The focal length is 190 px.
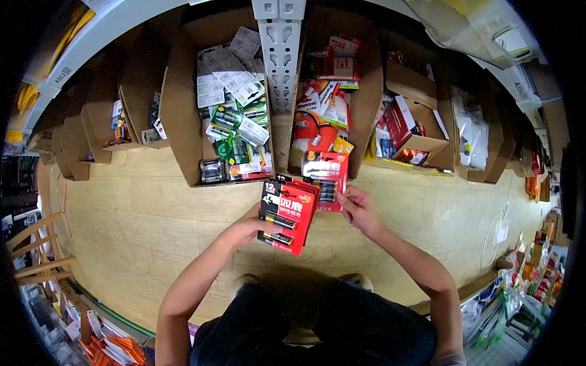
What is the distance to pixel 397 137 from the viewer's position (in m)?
0.418

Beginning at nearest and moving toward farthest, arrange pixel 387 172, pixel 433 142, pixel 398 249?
pixel 398 249 < pixel 433 142 < pixel 387 172

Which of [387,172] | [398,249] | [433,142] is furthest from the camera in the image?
[387,172]

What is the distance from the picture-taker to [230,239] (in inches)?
12.41

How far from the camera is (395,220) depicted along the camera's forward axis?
51.3 cm

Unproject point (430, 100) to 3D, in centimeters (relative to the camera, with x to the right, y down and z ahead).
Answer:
(42.8, -27.0, 39.9)

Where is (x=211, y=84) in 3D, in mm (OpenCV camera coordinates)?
(-199, -276, 404)

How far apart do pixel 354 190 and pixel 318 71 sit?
1.096ft

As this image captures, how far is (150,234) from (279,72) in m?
0.626

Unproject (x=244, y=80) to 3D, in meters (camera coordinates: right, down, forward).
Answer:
(-0.108, -0.271, 0.400)

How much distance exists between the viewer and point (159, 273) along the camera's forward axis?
1.667 ft

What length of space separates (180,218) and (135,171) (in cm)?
26.0

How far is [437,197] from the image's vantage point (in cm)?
51.2

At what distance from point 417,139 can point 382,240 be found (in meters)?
0.295

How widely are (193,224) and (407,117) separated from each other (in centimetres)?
64.2

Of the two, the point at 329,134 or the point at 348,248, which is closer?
the point at 329,134

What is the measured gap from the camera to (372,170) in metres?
0.497

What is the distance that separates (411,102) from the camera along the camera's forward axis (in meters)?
0.401

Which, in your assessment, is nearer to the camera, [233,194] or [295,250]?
[295,250]

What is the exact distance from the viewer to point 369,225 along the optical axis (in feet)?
1.055

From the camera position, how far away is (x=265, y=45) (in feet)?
0.639

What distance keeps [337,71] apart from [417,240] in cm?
58.4

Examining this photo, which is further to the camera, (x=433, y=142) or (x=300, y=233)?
(x=433, y=142)
